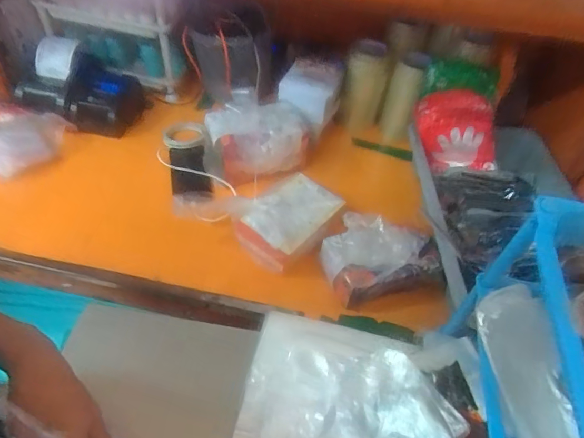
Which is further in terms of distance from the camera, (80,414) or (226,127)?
(226,127)

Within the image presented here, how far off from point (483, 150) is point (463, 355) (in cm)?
49.9

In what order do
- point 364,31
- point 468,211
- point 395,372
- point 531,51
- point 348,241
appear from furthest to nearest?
1. point 364,31
2. point 531,51
3. point 468,211
4. point 348,241
5. point 395,372

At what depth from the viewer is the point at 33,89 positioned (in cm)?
95.8

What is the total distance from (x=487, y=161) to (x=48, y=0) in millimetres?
1028

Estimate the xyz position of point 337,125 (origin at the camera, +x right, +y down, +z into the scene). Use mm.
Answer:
(108, -223, 1003)

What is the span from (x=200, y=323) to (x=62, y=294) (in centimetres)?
28.7

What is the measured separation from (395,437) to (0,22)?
1.121m

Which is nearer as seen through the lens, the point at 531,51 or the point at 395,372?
the point at 395,372

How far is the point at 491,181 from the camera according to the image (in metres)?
0.881

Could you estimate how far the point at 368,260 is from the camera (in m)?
0.689

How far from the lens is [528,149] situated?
88.9 cm

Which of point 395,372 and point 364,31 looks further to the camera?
point 364,31

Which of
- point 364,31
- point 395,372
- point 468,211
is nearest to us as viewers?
point 395,372

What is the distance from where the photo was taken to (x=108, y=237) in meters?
0.904

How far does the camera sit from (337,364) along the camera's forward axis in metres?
0.581

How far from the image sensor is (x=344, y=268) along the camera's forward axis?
2.211 ft

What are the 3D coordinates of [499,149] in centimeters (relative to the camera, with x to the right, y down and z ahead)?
(44.9, -15.0, 91.9)

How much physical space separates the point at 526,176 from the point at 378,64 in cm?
38.7

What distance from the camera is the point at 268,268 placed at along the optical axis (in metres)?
0.734

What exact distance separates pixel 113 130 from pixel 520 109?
95.0 centimetres

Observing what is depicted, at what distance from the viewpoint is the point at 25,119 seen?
927mm

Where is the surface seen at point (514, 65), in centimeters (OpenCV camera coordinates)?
(49.0, -34.0, 93.7)
